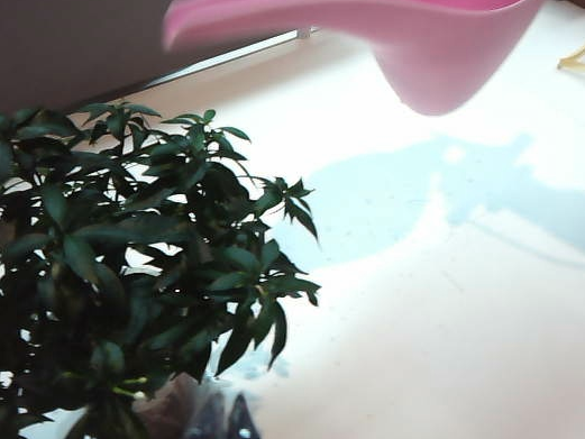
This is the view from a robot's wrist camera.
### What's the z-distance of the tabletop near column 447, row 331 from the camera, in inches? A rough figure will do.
20 inches, roughly.

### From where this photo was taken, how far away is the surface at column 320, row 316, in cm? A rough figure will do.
Somewhere near 53 centimetres.

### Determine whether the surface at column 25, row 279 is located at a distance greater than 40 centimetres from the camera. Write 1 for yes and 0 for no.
0

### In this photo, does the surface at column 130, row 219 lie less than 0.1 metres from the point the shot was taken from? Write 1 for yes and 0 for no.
0

